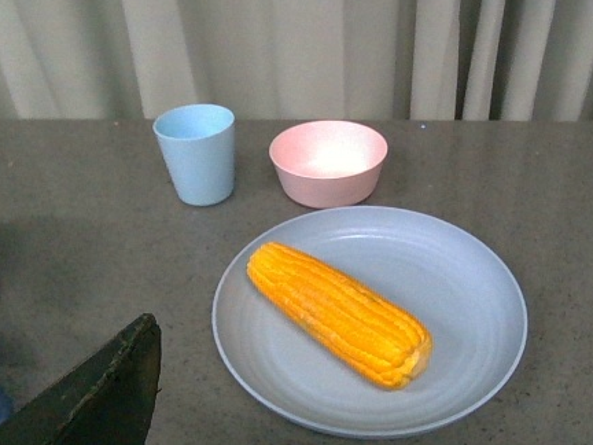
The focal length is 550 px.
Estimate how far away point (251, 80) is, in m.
0.728
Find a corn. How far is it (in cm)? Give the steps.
Location: (358, 324)
Edges: (317, 340), (360, 283)
Size in the image = √((360 - 317)² + (340 - 283)²) = 71 px
Real size ≈ 4.9 cm
Depth = focal length · real size / size in the image = 550 · 4.9 / 71 = 38.0 cm
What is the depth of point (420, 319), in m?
0.417
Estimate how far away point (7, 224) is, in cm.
53.9
